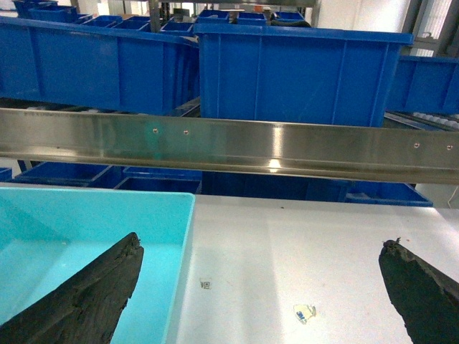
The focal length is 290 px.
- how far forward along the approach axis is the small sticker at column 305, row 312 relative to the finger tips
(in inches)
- roughly 6.4 inches
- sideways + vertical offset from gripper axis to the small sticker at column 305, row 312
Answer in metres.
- right: 0.079 metres, down: 0.268 metres
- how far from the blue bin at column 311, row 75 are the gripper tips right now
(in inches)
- roughly 17.5 inches
